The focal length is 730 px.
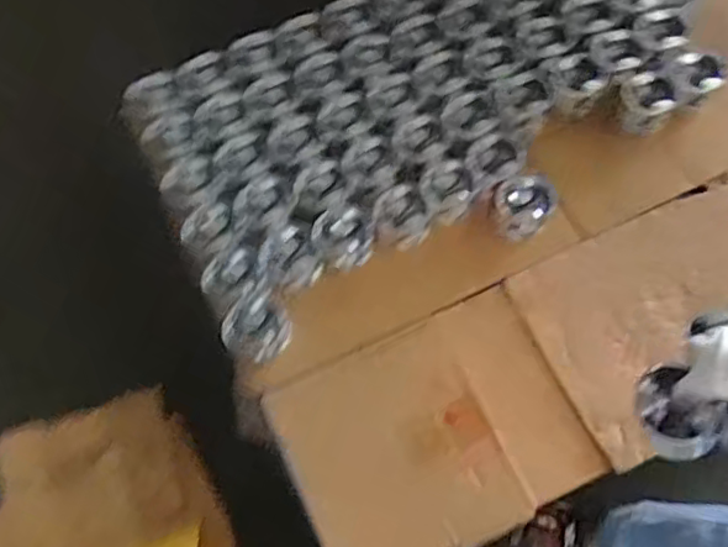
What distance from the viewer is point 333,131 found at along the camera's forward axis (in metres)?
1.11

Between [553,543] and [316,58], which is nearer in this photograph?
[553,543]

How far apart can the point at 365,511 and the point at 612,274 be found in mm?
482

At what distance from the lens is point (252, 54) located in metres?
1.17

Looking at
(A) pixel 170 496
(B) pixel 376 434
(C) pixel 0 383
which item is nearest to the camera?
(B) pixel 376 434

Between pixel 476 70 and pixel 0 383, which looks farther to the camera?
pixel 0 383

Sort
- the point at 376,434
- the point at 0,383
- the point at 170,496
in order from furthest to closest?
the point at 0,383 > the point at 170,496 > the point at 376,434

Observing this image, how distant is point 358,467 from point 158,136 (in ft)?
1.85

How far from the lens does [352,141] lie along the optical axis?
1089 millimetres

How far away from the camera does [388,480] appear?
953 mm

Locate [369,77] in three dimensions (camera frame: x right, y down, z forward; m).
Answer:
(0.009, -0.304, 1.136)

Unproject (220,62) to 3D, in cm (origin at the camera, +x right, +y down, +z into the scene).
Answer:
(-22.3, -32.7, 113.3)

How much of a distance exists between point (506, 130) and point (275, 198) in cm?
35.8

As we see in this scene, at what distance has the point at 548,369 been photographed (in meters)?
1.02

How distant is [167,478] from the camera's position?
3.653 ft

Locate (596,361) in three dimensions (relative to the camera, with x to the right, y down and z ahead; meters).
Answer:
(0.322, 0.121, 1.018)

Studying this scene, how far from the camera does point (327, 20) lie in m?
1.17

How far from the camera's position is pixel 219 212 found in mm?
1052

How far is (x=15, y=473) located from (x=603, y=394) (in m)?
0.86

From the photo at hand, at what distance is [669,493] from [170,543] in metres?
0.72

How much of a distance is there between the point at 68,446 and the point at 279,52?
0.68 m

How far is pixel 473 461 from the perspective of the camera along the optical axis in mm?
979

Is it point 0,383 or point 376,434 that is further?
point 0,383
